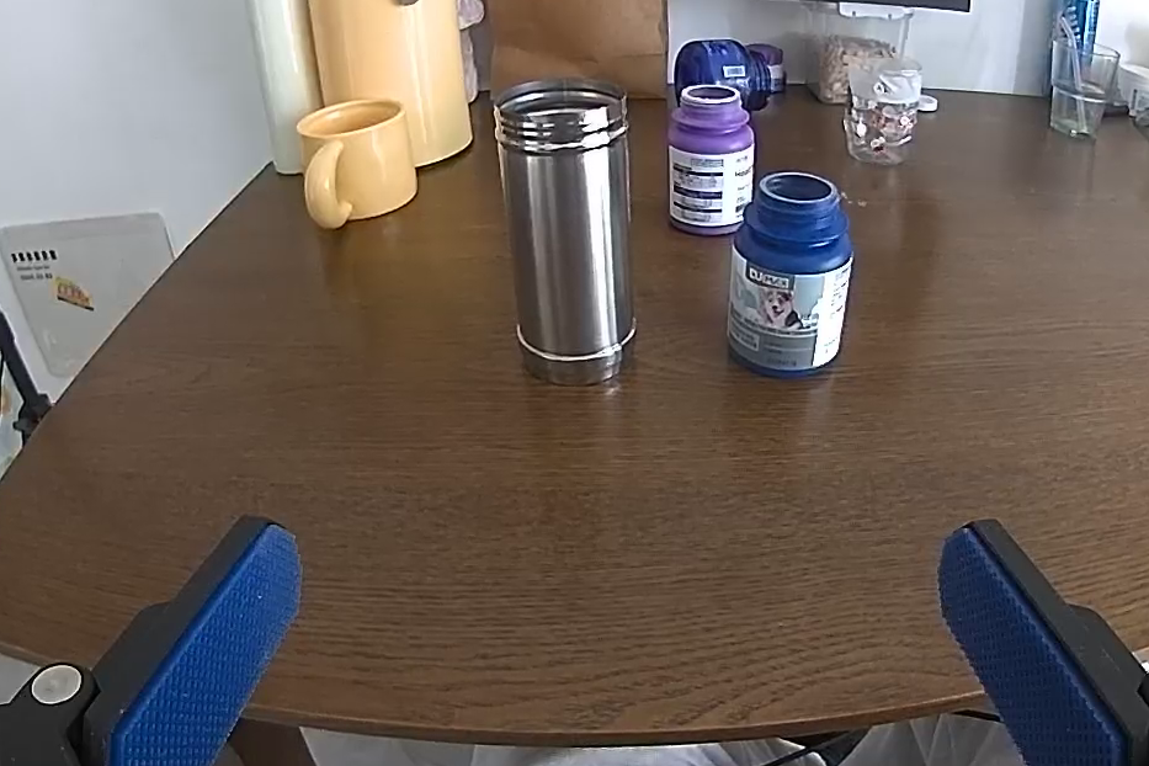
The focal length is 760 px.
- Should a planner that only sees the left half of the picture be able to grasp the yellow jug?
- yes
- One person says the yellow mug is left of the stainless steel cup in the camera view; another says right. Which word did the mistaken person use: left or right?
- right
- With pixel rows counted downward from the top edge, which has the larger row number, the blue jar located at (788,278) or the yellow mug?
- the blue jar
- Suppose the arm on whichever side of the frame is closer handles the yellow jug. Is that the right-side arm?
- no
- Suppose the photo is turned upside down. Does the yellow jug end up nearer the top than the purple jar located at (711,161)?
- no
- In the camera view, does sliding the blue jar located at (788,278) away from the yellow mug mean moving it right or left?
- right
